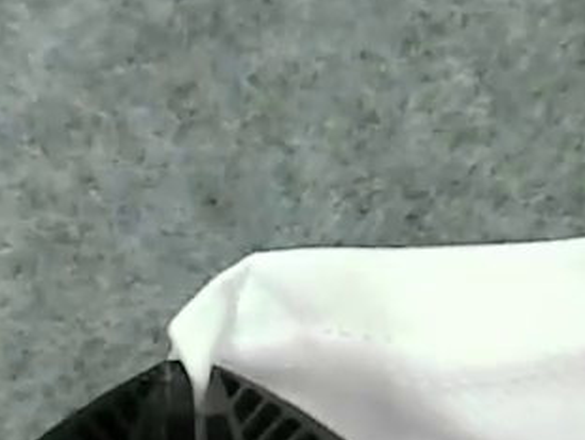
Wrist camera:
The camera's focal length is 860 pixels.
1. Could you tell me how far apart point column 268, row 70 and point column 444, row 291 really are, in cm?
3.8 cm
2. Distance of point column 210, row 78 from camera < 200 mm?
Yes
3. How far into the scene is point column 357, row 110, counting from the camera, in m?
0.114 m
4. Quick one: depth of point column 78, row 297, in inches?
4.7 in
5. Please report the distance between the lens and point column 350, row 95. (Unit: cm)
11.4 cm
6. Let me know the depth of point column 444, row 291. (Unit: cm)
11.8 cm
